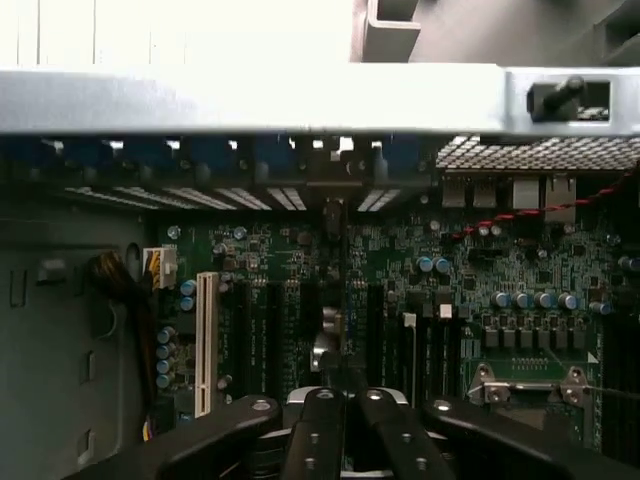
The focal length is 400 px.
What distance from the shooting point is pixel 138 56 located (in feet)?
0.853

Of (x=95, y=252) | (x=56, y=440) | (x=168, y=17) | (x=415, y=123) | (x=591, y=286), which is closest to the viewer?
(x=415, y=123)

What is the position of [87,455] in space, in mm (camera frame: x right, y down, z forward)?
(-113, 103, 189)

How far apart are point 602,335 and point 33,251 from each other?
302 millimetres

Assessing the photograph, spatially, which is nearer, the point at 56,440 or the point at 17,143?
the point at 17,143

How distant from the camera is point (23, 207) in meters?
0.148

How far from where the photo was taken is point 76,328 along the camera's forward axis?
0.180 metres

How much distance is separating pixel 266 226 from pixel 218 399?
0.361 feet

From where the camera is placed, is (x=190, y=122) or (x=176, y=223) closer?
(x=190, y=122)

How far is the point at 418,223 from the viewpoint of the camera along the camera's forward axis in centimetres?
24.2

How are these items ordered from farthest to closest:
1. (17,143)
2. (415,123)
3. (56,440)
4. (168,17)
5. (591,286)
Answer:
(168,17)
(591,286)
(56,440)
(17,143)
(415,123)

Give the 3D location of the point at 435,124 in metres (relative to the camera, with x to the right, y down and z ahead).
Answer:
(0.028, -0.029, 0.094)

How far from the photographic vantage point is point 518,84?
3.69 inches

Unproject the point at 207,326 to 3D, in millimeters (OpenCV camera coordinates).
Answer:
(-66, 48, 234)

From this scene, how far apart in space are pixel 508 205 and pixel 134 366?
23.5 centimetres

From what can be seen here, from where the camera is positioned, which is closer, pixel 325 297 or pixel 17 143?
pixel 17 143

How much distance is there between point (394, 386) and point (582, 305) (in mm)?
125

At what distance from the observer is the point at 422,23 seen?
25.8 cm

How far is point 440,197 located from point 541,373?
0.124m

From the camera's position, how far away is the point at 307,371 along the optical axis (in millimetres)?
243

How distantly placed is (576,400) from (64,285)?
0.927ft

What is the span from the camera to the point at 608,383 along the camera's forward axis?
23.6 cm

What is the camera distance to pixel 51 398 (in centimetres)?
16.5
